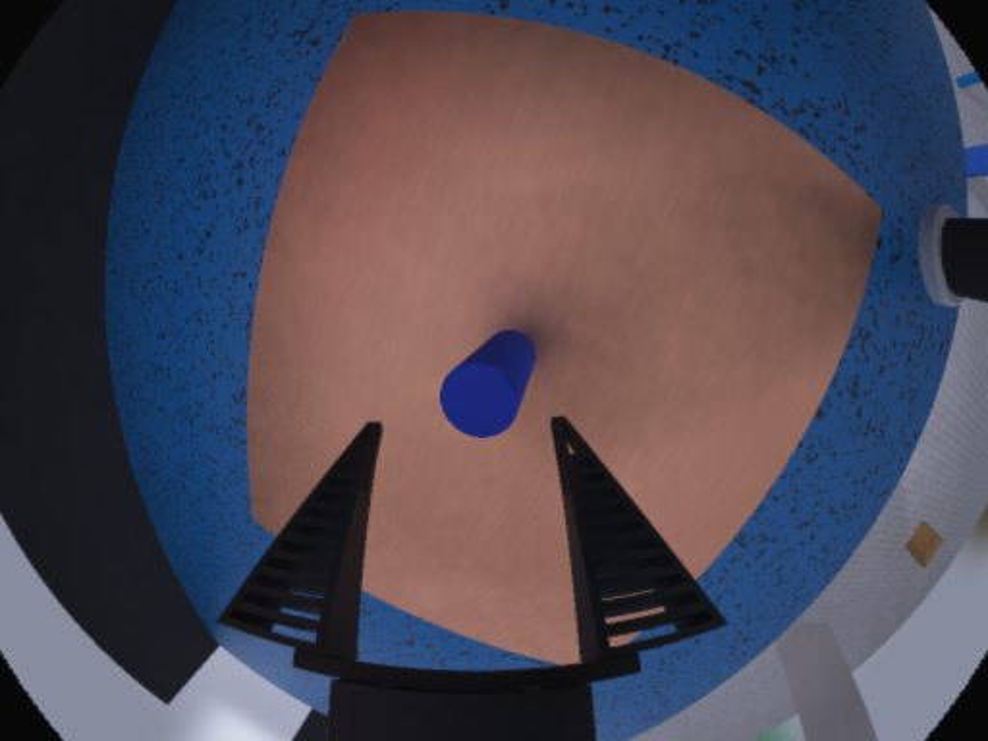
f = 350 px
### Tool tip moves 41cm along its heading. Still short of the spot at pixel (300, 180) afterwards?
no

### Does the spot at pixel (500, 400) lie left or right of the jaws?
Hmm, right.

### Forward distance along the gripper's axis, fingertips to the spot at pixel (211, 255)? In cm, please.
The spot at pixel (211, 255) is 18.4cm ahead.

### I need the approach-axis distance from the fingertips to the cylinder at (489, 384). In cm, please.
About 1.3cm along the axis.

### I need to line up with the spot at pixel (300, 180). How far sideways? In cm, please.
About 13.1cm left.

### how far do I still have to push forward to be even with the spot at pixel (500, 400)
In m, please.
Estimated 0.010m.

